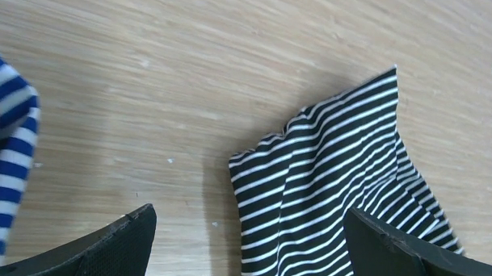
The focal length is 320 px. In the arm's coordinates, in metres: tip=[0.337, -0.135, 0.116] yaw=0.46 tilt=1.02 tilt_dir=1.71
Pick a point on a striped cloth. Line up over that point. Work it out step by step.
Striped cloth: pixel (338, 159)
Going straight down, the gripper lands at: (190, 205)
Offset right in the picture ≈ 0.100 m
Offset up in the picture ≈ 0.035 m
Picture right, in the arm's axes = (cos(yaw), sin(yaw)) = (cos(0.46), sin(0.46)) = (0.896, 0.444)
Picture up, in the arm's axes = (-sin(yaw), cos(yaw)) = (-0.444, 0.896)
Move = offset right × picture right + offset up × picture up = 0.100 × (0.896, 0.444) + 0.035 × (-0.444, 0.896) = (0.074, 0.076) m
Goal = tip + move = (0.337, -0.135) + (0.074, 0.076) = (0.411, -0.059) m
Distance to move = √(0.074² + 0.076²) = 0.106 m
Lined up already (within 0.02 m)? 0.106 ≥ 0.02, so no
